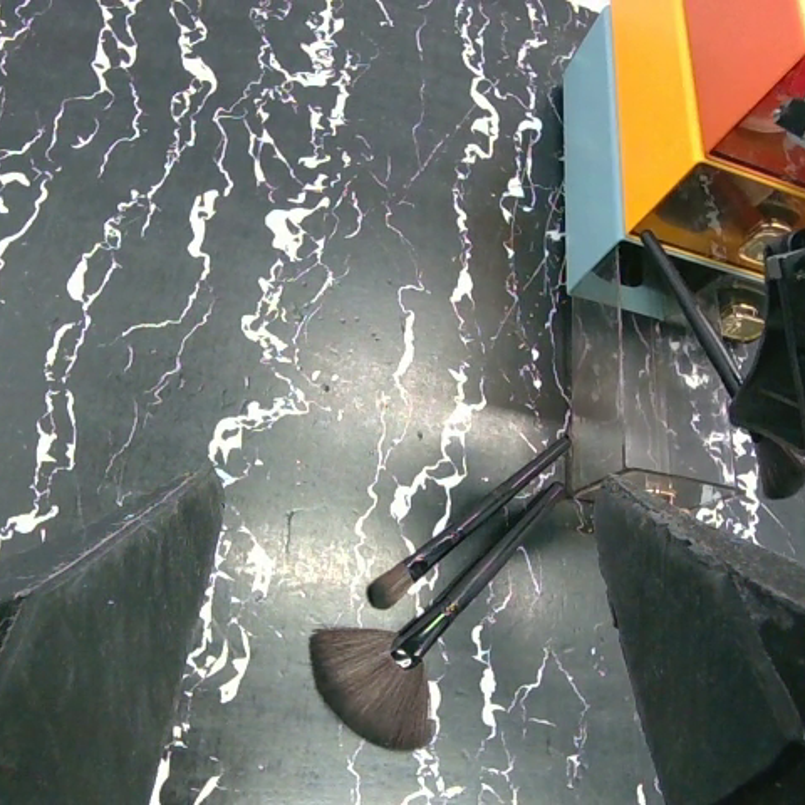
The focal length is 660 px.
Question: Would a 50mm advance of the TCP along its approach vector fall short of the black brush @ (369, 678)?
[1] No
[2] Yes
Answer: 1

Question: Estimate the distance between the fingertips and the small brush @ (784, 470).
[1] 468mm
[2] 281mm
Answer: 2

Question: To get my fingers lined up with the black brush @ (369, 678), which way and how far do I move sideways?
Answer: left 20mm

